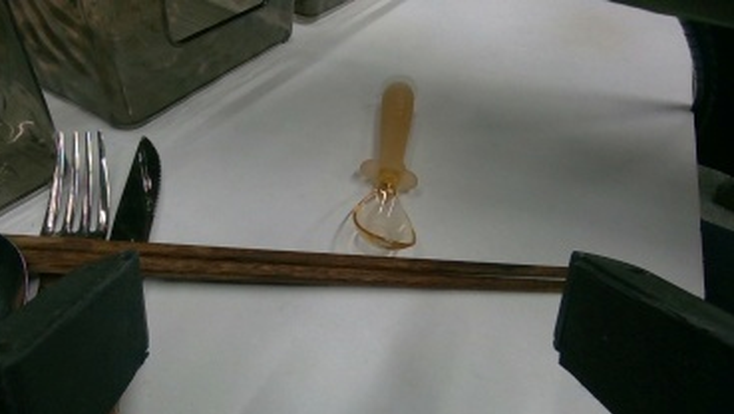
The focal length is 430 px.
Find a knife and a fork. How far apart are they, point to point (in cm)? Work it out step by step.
Knife: at (138, 204), depth ~ 17.9 cm
Fork: at (78, 198), depth ~ 17.6 cm
Difference in the image plane ~ 2.4 cm
Depth difference = 17.9 - 17.6 = 0.3 cm
Distance = sqrt(difference in the image plane**2 + depth difference**2) = sqrt(2.4**2 + 0.3**2) = 2.4 cm
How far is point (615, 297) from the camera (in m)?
0.073
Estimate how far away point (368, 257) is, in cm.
17.0
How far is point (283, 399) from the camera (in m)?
0.137
